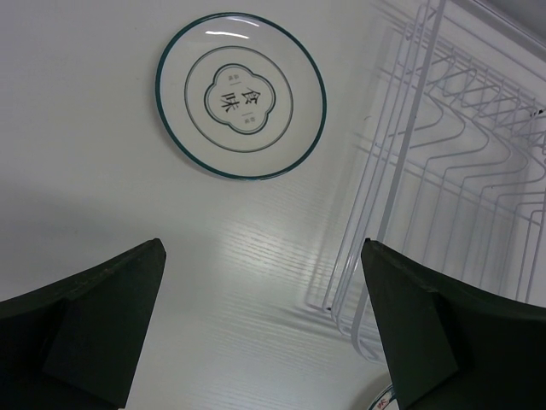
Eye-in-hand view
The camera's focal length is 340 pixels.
I want to know how far the spot at pixel (152, 116) is from the camera. Use millimeters. Number only. 330
Say the depth of the spot at pixel (194, 307). Use millimeters. Number only. 326
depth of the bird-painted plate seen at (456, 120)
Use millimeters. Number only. Bird-painted plate not visible
